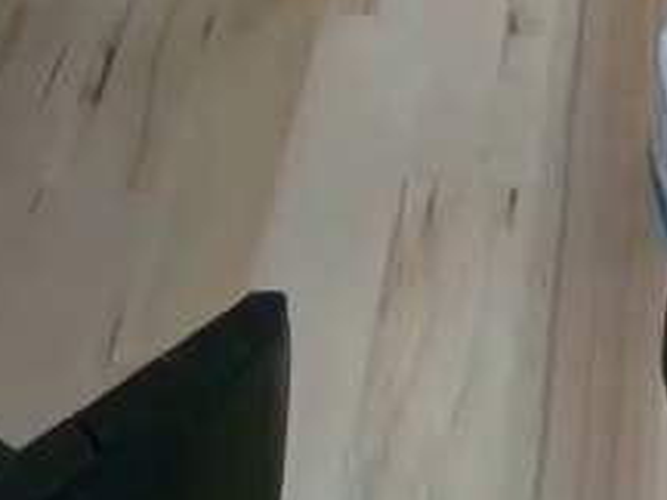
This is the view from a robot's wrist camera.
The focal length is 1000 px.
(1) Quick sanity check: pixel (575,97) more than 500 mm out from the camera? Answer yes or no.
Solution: No.
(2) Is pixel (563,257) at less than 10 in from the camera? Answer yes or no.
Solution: No.
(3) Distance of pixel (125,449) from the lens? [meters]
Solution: About 0.071 m.
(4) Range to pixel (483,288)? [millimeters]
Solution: About 313 mm from the camera.
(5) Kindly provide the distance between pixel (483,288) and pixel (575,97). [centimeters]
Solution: About 8.0 cm, straight-line.
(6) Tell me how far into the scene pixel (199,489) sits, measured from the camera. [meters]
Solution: Its depth is about 0.074 m.
